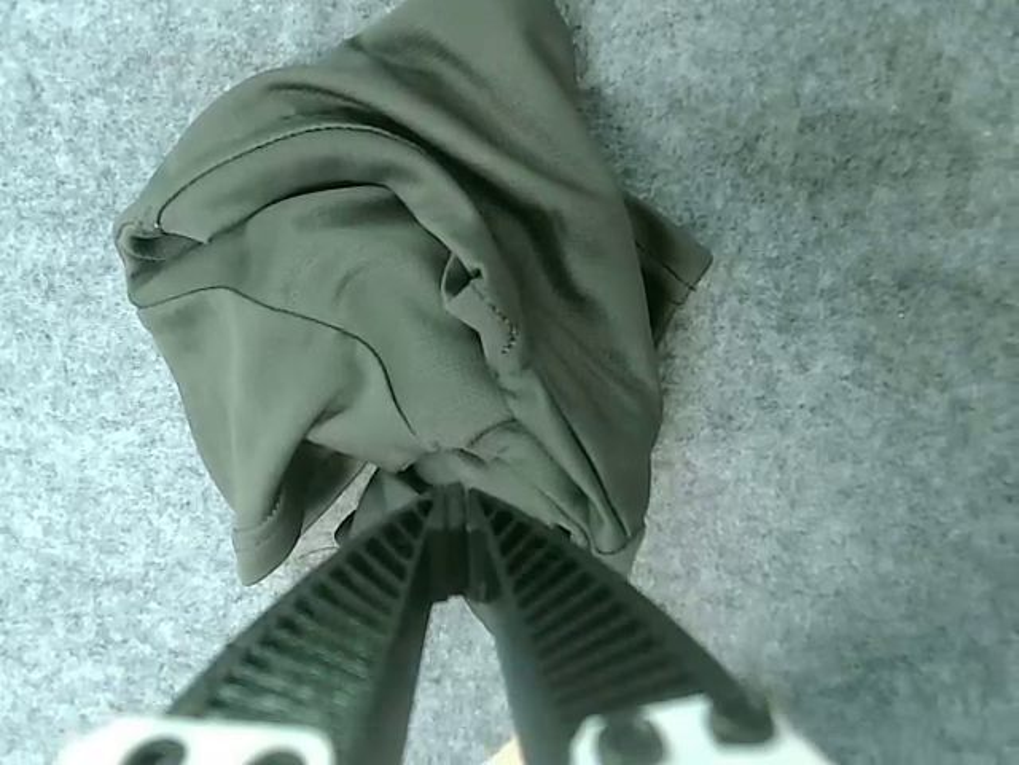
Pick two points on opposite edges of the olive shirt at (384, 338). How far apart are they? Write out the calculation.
Real size ≈ 17.2 cm
Endpoints: (188, 417), (674, 224)
Apparent size = sqrt((674 - 188)^2 + (417 - 224)^2) = 523 px
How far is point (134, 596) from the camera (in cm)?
26.4
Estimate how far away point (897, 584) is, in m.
0.24
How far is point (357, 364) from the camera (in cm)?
19.1
